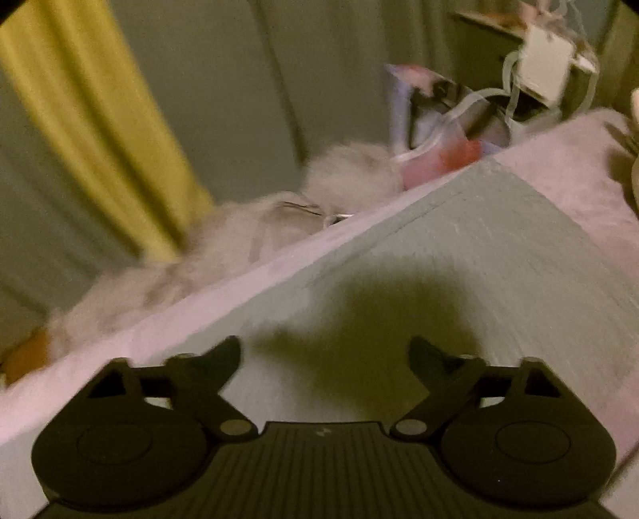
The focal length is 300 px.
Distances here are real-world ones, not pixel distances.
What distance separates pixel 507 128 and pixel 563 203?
38.0cm

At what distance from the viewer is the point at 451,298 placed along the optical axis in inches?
7.76

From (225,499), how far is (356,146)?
0.916 meters

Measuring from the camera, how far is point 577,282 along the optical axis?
17.2 centimetres

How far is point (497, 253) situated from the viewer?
0.204 m

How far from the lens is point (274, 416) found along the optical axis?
18.0 cm

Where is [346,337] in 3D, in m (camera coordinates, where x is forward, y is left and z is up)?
(0.202, -0.015, -0.045)

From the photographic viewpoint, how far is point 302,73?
1.990 feet

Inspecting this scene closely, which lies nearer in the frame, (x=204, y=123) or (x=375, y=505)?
(x=375, y=505)

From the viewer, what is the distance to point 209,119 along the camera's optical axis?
597 millimetres

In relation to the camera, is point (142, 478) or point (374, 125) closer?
point (142, 478)

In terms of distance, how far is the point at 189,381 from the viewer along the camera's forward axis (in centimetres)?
7.4

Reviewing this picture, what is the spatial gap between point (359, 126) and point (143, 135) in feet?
1.940

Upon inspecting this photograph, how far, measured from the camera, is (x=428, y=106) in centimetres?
51.7

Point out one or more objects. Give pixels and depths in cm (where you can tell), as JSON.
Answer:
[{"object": "white bag", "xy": [546, 68]}, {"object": "colourful bag", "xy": [435, 132], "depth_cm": 55.3}, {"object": "pink cover", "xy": [578, 172]}, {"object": "pant leg", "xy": [459, 260], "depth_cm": 21.1}]

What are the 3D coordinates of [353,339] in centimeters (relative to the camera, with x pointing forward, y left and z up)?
(20.1, -2.0, -4.6)

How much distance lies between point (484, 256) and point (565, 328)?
8.7 cm

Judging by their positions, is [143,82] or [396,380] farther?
[143,82]
